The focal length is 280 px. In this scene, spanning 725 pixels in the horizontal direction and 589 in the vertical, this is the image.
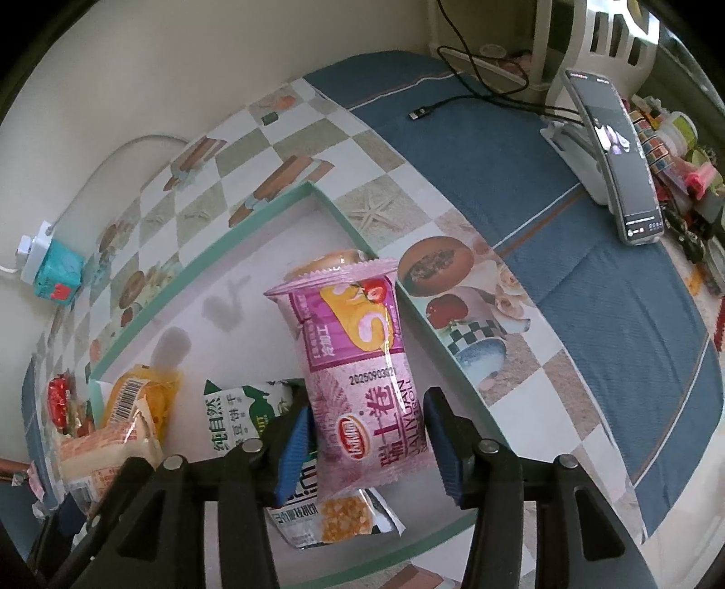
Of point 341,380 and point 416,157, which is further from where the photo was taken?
point 416,157

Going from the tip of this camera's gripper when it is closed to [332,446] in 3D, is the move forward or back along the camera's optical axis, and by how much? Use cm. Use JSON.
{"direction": "back", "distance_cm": 3.5}

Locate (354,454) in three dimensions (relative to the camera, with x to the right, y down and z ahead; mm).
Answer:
(-5, 49, 93)

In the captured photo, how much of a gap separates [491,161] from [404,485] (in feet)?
0.819

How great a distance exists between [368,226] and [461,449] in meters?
0.158

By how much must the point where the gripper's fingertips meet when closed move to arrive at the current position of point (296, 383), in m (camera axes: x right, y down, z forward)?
(-0.038, -0.004, 0.009)

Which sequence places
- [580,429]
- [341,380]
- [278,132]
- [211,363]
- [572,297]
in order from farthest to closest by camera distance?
[278,132] → [211,363] → [572,297] → [580,429] → [341,380]

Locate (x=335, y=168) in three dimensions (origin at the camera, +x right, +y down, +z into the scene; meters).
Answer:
(-0.027, -0.127, 0.211)

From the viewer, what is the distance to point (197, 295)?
0.643 feet

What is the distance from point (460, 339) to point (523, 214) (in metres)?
0.111

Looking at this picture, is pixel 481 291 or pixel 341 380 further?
pixel 481 291

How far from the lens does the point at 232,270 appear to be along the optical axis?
19.7 centimetres

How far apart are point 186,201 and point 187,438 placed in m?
0.242

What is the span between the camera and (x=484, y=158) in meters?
0.194

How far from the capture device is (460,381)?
129mm

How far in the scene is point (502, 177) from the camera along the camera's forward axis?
0.186m

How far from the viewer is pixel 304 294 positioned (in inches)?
4.19

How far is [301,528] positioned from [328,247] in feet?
0.576

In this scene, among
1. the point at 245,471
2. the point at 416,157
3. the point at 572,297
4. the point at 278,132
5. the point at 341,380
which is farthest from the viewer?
the point at 278,132

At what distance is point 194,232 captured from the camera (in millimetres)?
221

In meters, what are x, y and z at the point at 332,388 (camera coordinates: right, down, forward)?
(-0.012, 0.025, 0.097)

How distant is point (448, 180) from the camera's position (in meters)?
0.192

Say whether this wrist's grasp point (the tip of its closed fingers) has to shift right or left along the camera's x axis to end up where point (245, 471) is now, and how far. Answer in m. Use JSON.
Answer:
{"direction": "left", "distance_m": 0.034}

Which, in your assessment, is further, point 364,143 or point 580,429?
point 364,143

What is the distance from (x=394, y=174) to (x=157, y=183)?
326mm

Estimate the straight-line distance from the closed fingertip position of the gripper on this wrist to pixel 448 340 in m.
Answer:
0.060

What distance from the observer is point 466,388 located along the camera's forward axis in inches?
4.98
